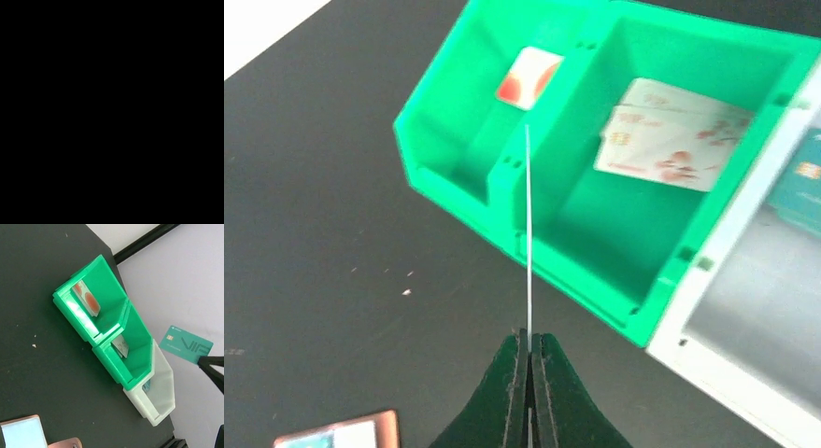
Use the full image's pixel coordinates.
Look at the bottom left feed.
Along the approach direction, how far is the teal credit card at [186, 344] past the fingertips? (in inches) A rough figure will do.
13 inches
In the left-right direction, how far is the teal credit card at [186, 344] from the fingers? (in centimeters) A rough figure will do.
Right 14 centimeters
